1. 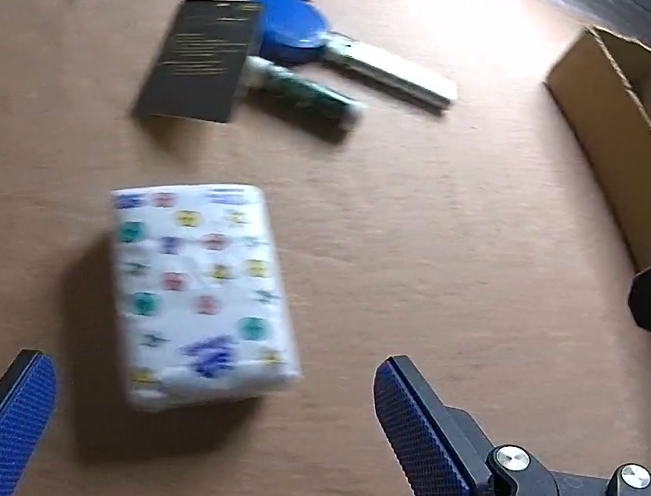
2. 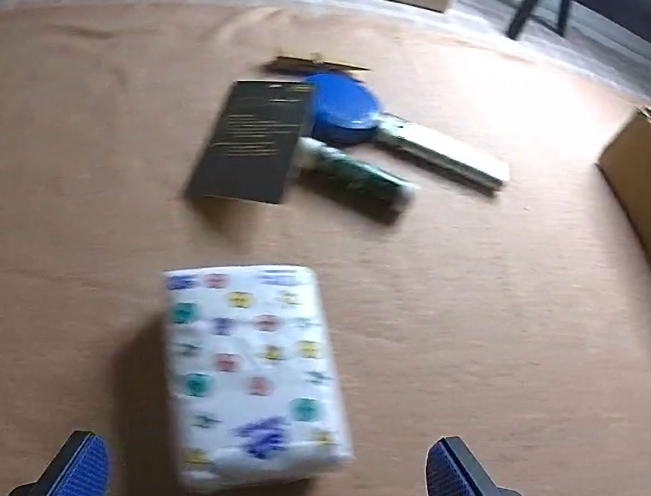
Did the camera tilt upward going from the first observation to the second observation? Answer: Yes.
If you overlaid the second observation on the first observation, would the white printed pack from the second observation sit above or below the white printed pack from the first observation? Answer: Below.
